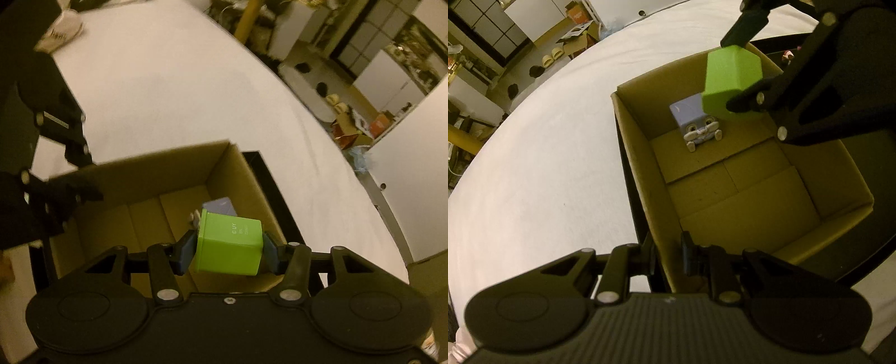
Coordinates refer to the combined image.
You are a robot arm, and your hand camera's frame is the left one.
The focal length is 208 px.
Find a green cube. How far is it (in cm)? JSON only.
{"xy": [229, 246], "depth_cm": 11.7}
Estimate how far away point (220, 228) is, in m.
0.124
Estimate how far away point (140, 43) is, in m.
0.406
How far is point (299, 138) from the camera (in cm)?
42.2
